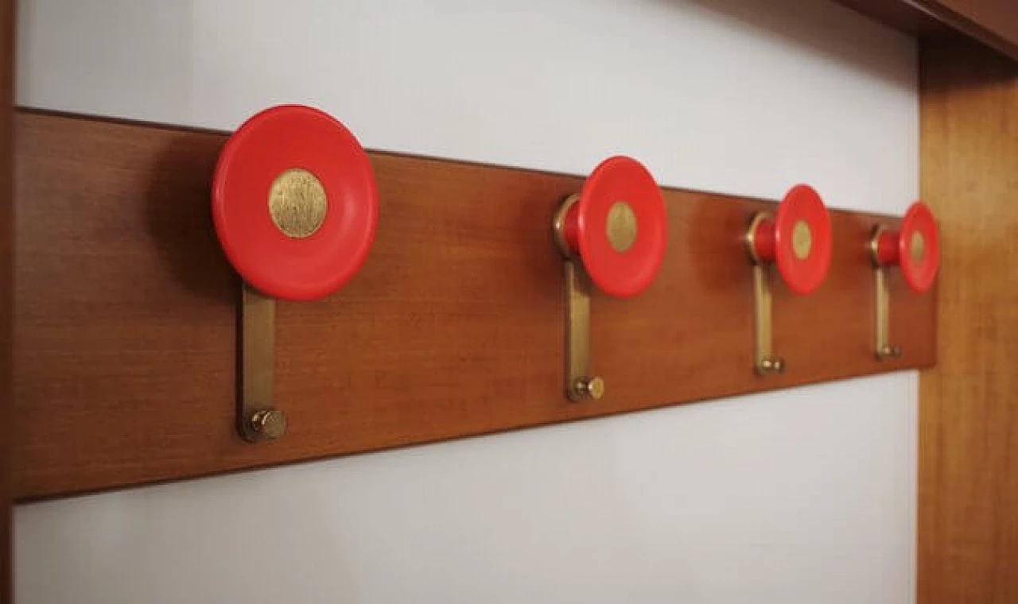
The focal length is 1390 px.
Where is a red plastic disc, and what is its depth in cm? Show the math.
Pixel: (285, 192)
Edge pixels: (283, 105), (305, 298)
Size in the image = √((305 − 283)² + (298 − 105)²) = 194 px
Actual size ≈ 7.5 cm
Distance = focal length × actual size / size in the image = 1390 × 7.5 / 194 = 53.7 cm
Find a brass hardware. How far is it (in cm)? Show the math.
Pixel: (576, 317)
Edge pixels: (566, 197), (584, 399)
Size in the image = √((584 − 566)² + (399 − 197)²) = 203 px
Actual size ≈ 9.9 cm
Distance = focal length × actual size / size in the image = 1390 × 9.9 / 203 = 67.8 cm
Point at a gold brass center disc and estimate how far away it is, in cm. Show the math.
Pixel: (297, 203)
Edge pixels: (293, 168), (301, 238)
Size in the image = √((301 − 293)² + (238 − 168)²) = 70 px
Actual size ≈ 2.8 cm
Distance = focal length × actual size / size in the image = 1390 × 2.8 / 70 = 55.6 cm
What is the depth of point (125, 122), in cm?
53.2
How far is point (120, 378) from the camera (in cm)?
53.3
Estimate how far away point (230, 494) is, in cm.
56.9
